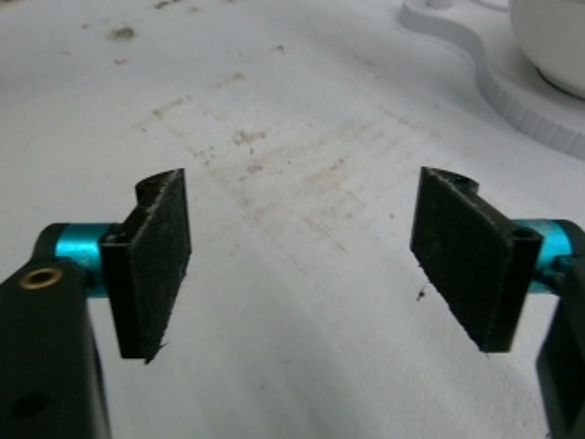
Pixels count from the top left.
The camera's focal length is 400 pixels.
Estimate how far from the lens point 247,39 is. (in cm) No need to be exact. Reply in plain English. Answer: The distance from the camera to point 247,39 is 34 cm.
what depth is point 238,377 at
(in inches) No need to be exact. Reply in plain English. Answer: From the lens, point 238,377 is about 6 in away.
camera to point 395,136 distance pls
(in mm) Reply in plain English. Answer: Point 395,136 sits 248 mm from the camera.
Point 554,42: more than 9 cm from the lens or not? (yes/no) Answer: Yes.
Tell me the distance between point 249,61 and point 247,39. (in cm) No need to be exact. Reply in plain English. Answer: The distance separating point 249,61 and point 247,39 is roughly 4 cm.
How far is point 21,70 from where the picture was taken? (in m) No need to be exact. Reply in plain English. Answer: The estimated depth of point 21,70 from the camera is 0.33 m.
